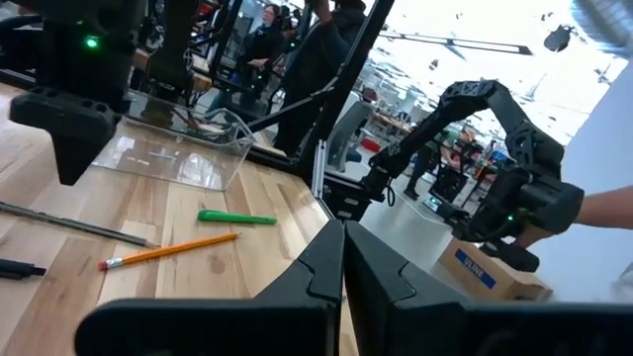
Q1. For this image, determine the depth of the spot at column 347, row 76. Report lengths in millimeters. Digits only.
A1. 764

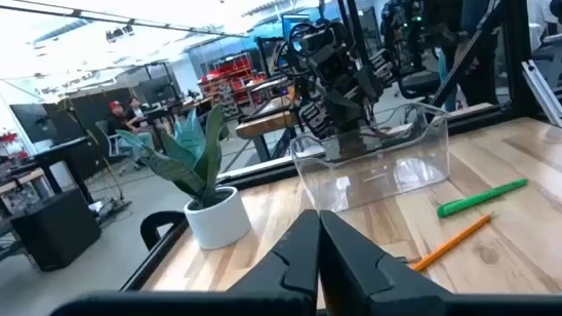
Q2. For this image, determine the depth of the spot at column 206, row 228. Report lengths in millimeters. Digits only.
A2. 552

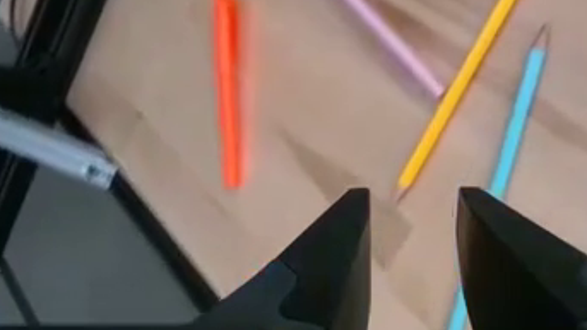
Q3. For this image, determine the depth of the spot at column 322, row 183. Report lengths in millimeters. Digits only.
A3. 339

